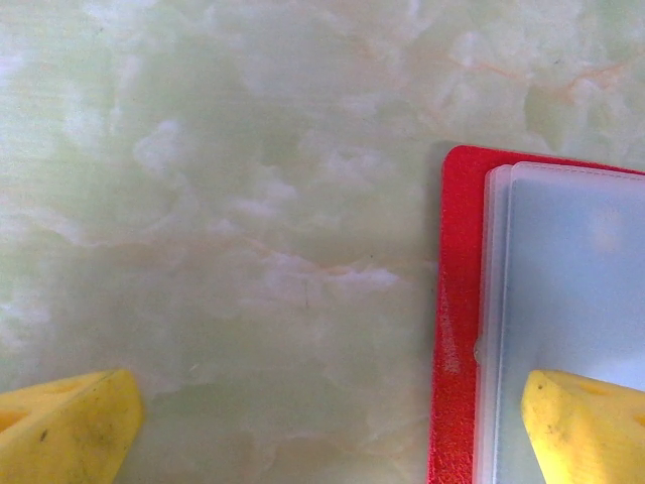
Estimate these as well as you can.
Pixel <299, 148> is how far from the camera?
0.11 meters
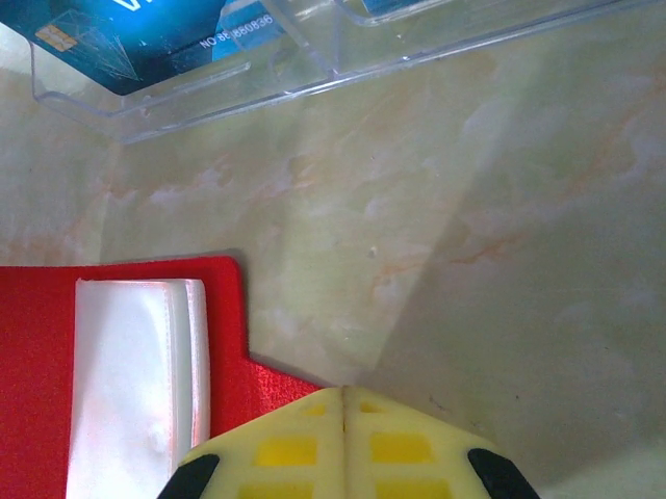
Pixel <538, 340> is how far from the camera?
0.08 meters
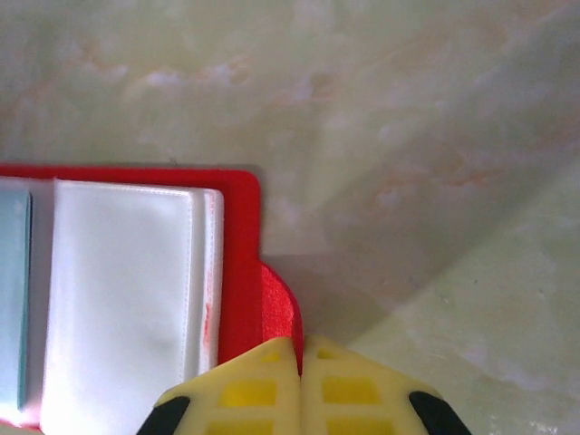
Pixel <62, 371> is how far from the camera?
0.13 meters
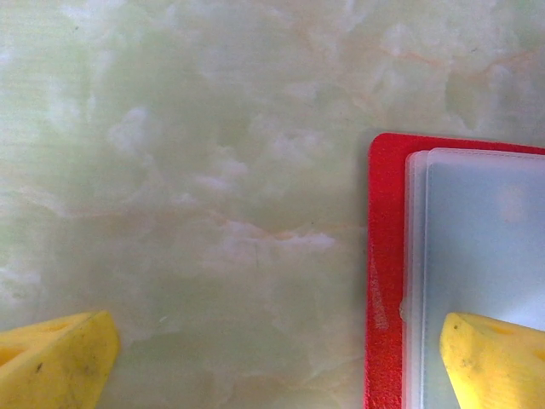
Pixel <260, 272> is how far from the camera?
0.10 meters
